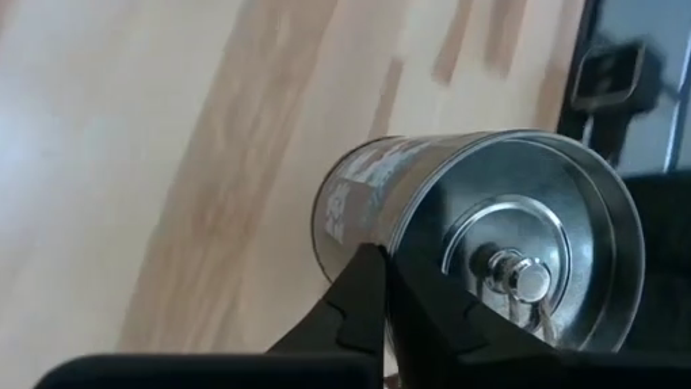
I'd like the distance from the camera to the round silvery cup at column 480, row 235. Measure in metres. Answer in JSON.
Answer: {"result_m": 0.121}
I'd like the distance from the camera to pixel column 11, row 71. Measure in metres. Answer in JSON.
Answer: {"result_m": 0.189}
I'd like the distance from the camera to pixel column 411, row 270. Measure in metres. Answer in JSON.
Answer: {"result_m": 0.088}
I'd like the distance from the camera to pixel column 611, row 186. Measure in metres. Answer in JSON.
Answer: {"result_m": 0.130}
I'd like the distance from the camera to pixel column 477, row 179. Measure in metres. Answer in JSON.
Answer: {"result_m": 0.120}
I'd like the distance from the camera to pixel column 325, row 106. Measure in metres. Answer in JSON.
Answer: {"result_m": 0.249}
